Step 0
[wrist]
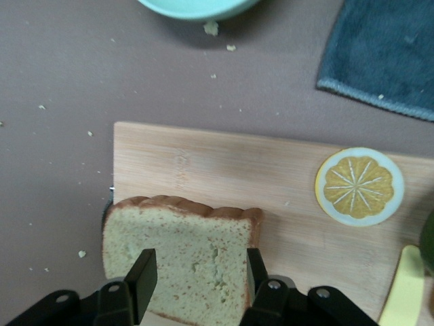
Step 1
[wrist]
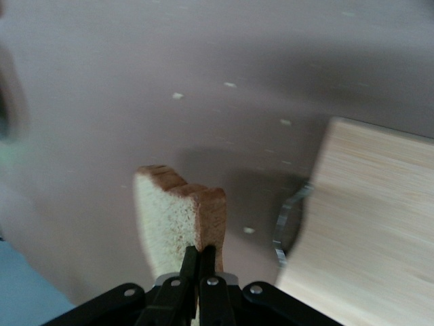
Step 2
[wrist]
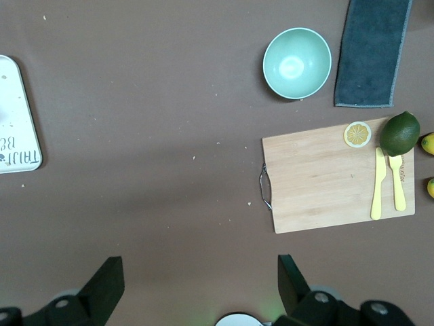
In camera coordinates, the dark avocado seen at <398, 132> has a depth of 51.8 centimeters.
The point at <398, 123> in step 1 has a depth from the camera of 19.6 centimeters.
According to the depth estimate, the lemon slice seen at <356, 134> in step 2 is 57.4 centimeters from the camera.
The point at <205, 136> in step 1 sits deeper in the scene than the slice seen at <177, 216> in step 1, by 12.9 centimeters.
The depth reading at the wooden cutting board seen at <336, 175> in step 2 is 60.0 centimeters.
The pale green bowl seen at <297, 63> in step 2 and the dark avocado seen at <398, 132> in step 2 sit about 24.7 centimeters from each other.
